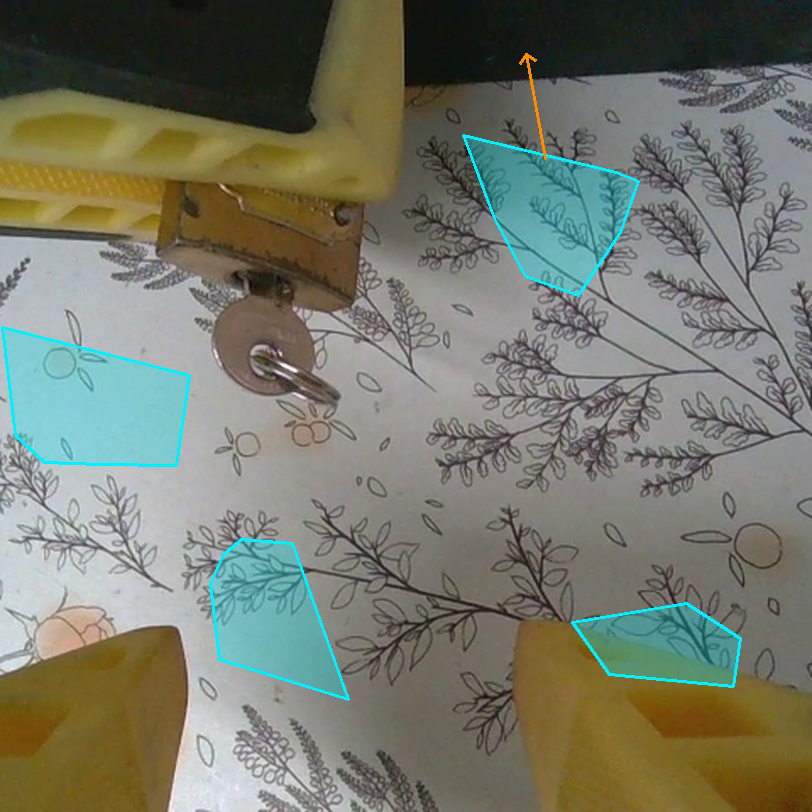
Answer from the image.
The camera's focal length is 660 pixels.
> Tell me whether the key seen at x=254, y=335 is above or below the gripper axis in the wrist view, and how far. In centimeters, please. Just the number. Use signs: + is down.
-3.7
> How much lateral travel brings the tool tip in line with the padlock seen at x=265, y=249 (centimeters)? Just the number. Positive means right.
-1.2
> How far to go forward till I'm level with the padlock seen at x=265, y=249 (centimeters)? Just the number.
2.4
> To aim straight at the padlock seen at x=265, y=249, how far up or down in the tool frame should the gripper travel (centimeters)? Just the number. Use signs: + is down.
-5.2
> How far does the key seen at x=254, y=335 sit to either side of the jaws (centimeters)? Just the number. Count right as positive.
-1.5
